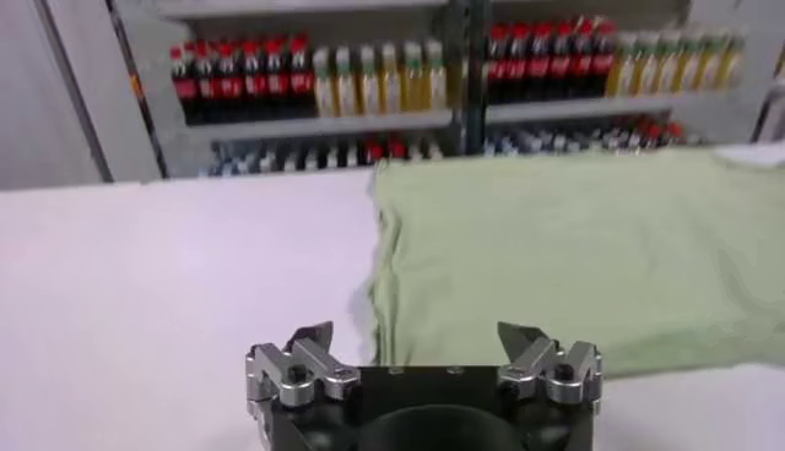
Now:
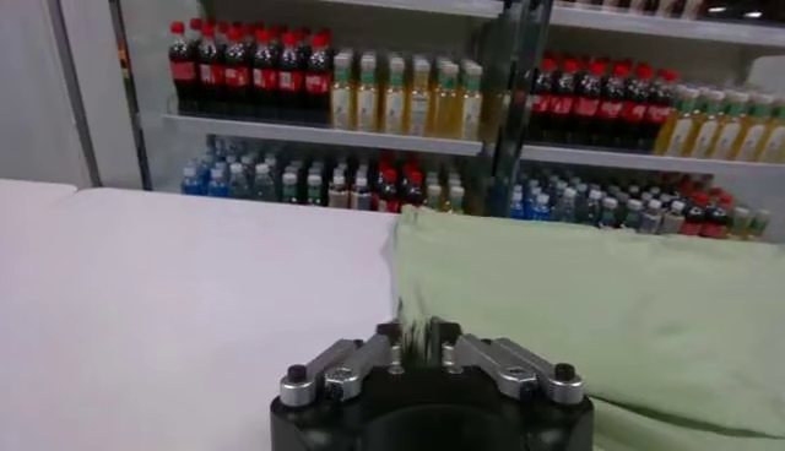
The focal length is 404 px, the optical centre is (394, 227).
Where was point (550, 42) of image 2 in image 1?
[497, 14]
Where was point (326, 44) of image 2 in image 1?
[304, 47]
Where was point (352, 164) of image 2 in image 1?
[342, 148]
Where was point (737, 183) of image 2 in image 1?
[691, 114]
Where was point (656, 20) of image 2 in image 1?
out of view
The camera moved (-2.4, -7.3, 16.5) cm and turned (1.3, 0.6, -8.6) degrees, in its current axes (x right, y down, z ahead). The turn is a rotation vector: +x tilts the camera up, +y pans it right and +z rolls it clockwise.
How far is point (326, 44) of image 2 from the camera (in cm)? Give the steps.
Same point in image 1: (304, 47)
Lens distortion: small
With the camera's turn undone = (304, 47) rotated by (-1.3, -0.6, 8.6) degrees = (328, 46)
Parallax in x = 328 - 326 = 2 px, too small to triangulate
Depth ≈ 107.8 cm
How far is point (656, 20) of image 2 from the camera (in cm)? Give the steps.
Same point in image 1: out of view, so can't triangulate
Depth ≈ 102.0 cm
